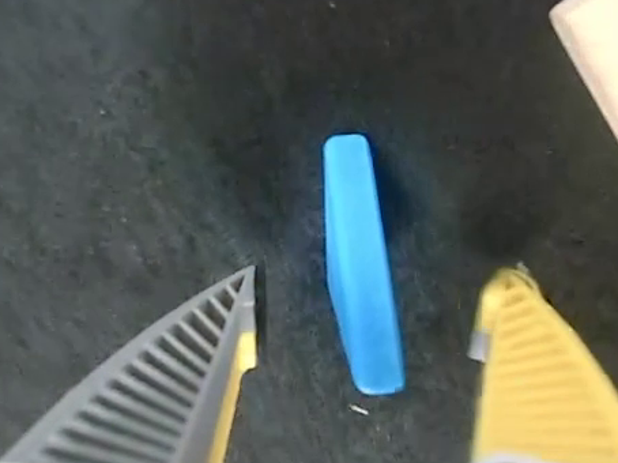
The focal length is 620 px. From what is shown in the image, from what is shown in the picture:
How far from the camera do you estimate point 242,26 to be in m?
0.113

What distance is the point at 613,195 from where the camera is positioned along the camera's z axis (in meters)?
0.124

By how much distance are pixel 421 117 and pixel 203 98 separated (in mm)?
43

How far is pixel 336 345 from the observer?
0.142 metres

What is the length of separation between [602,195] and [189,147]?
0.271 ft

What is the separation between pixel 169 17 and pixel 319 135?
36 millimetres

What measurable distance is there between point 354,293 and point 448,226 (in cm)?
3.1

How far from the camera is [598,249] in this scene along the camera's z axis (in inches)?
5.09

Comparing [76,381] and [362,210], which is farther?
[76,381]

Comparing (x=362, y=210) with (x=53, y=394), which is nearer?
(x=362, y=210)

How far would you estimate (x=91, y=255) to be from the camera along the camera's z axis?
0.134 m

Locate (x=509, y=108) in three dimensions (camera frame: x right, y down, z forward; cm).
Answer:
(3.8, -2.3, 11.8)

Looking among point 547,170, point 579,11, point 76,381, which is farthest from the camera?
point 76,381

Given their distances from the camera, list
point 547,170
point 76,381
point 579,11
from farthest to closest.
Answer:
point 76,381 → point 547,170 → point 579,11

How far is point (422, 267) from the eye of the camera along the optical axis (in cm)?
13.3

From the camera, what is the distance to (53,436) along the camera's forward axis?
8.3cm

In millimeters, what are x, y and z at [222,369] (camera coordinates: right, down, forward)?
(-14, 22, 102)

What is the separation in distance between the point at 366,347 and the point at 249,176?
0.042m

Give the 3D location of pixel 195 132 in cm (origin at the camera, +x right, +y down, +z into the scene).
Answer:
(-2.3, -2.0, 12.2)

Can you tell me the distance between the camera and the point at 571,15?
103mm

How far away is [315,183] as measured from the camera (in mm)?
126

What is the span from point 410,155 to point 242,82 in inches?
1.42

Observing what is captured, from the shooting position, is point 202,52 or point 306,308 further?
point 306,308
